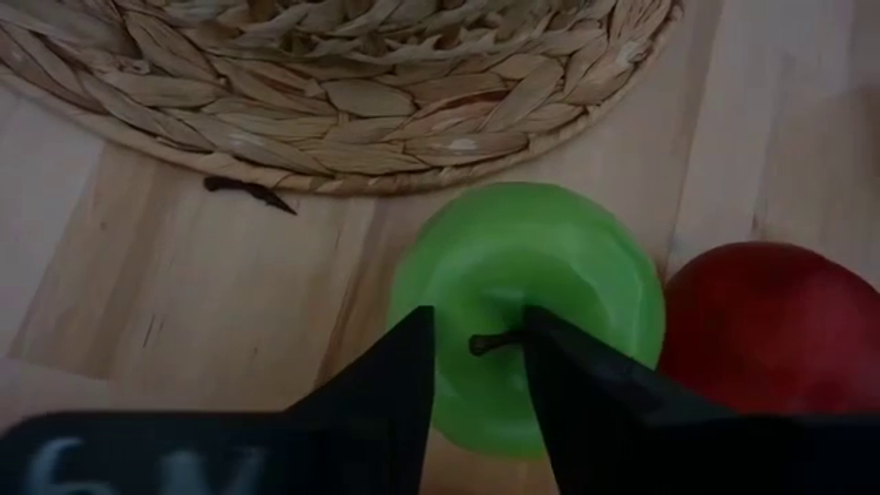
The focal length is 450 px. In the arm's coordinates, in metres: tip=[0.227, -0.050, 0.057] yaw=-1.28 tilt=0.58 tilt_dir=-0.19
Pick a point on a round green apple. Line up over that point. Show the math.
Round green apple: at (523, 310)
Where the gripper would land: (484, 329)
Offset right in the image ~ 0.007 m
Offset up in the image ~ 0.005 m
Image right, in the arm's axes = (cos(yaw), sin(yaw)) = (cos(-1.28), sin(-1.28)) = (0.287, -0.958)
Image up, in the arm's axes = (-sin(yaw), cos(yaw)) = (0.958, 0.287)
Move = offset right * image right + offset up * image up = 0.007 * (0.287, -0.958) + 0.005 * (0.958, 0.287) = (0.007, -0.005) m
Goal = tip + move = (0.227, -0.050) + (0.007, -0.005) = (0.234, -0.055) m
Distance to move = sqrt(0.007**2 + (-0.005)**2) = 0.009 m
Lined up before the move (within 0.02 m)? 0.009 < 0.02, so yes
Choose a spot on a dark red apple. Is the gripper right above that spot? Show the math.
Dark red apple: at (770, 323)
Where the gripper would land: (484, 329)
Offset right in the image ~ 0.106 m
Offset up in the image ~ 0.002 m
Image right, in the arm's axes = (cos(yaw), sin(yaw)) = (cos(-1.28), sin(-1.28)) = (0.287, -0.958)
Image up, in the arm's axes = (-sin(yaw), cos(yaw)) = (0.958, 0.287)
Move = offset right * image right + offset up * image up = 0.106 * (0.287, -0.958) + 0.002 * (0.958, 0.287) = (0.032, -0.101) m
Goal = tip + move = (0.227, -0.050) + (0.032, -0.101) = (0.259, -0.151) m
Distance to move = sqrt(0.032**2 + (-0.101)**2) = 0.106 m
Lined up (within 0.02 m)? 0.106 >= 0.02, so no
